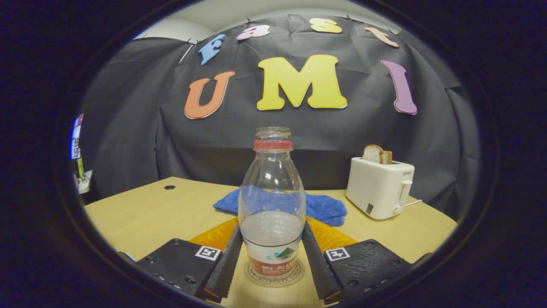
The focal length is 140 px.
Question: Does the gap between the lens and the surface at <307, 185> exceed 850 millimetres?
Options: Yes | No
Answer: No

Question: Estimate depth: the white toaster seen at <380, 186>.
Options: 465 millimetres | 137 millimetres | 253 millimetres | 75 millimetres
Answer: 253 millimetres

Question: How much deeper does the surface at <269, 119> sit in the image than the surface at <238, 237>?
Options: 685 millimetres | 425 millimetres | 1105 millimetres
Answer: 425 millimetres

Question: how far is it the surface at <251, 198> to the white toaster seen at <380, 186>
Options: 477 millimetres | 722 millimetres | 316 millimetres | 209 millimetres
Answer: 316 millimetres

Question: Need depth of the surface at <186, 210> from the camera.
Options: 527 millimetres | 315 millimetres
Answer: 315 millimetres

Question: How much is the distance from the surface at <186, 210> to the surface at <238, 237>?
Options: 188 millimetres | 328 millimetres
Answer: 328 millimetres

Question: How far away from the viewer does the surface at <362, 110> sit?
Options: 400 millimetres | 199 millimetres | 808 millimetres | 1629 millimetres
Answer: 400 millimetres

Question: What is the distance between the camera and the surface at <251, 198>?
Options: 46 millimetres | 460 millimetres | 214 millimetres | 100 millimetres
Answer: 100 millimetres

